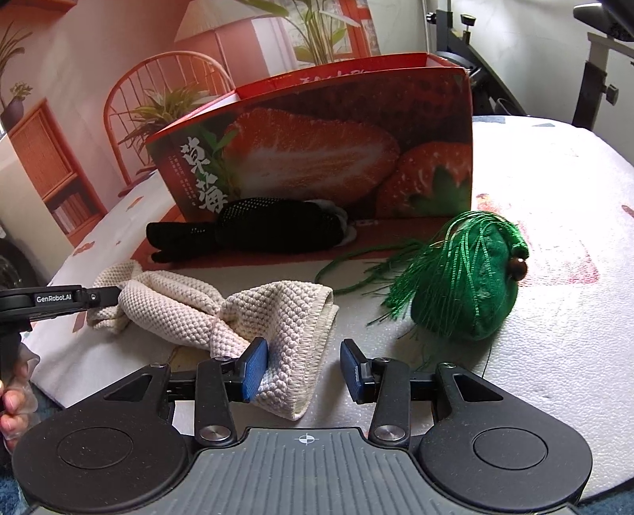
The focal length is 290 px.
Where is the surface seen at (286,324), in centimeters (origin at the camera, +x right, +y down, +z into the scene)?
(-0.8, 2.2, 14.0)

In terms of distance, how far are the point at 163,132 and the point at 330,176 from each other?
0.17m

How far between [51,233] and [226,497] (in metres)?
1.18

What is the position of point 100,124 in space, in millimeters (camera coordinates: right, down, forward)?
(-613, -463, 648)

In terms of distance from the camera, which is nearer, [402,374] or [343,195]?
[402,374]

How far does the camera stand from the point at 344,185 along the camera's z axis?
24.5 centimetres

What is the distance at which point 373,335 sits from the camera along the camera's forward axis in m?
0.18

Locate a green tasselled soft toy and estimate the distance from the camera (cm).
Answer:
(467,285), 12.4 cm

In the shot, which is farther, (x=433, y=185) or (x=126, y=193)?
(x=126, y=193)

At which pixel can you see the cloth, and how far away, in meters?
(253,313), 0.160 meters

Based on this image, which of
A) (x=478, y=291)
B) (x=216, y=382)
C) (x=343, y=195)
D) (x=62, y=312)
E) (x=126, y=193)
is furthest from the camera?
(x=126, y=193)

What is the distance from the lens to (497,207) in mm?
230

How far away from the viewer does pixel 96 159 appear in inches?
27.85

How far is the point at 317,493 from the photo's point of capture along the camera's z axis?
42mm

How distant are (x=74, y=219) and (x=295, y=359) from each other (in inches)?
41.04

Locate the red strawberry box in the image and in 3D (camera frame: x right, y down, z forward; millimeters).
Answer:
(336, 147), at (26, -104, 220)

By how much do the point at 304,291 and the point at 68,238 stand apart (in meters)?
1.08

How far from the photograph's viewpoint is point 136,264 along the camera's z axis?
0.28 m

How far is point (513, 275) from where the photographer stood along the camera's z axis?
4.99 inches

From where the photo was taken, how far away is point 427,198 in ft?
0.75
